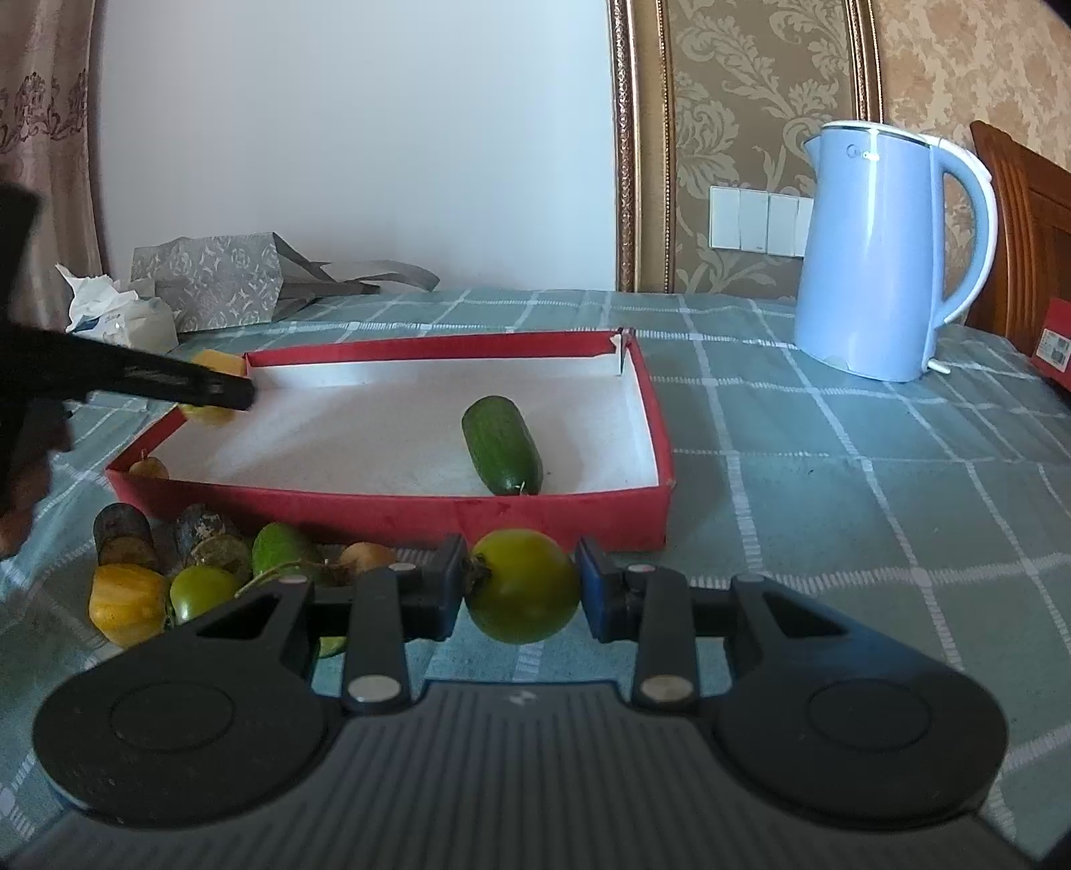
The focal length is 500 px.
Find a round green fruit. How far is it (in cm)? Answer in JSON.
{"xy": [522, 596], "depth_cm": 11.6}
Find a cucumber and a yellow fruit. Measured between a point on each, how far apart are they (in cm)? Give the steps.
Cucumber: pixel (500, 442), depth ≈ 24.5 cm
Yellow fruit: pixel (128, 596), depth ≈ 15.6 cm
Gap across the image ≈ 17.1 cm
Depth gap = 24.5 − 15.6 = 8.9 cm
Distance = √(gap across the image² + depth gap²) = √(17.1² + 8.9²) = 19.3 cm
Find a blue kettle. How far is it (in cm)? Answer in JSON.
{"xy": [871, 306], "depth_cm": 35.4}
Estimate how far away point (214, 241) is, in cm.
53.7
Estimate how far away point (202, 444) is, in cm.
30.9
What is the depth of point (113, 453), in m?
0.30
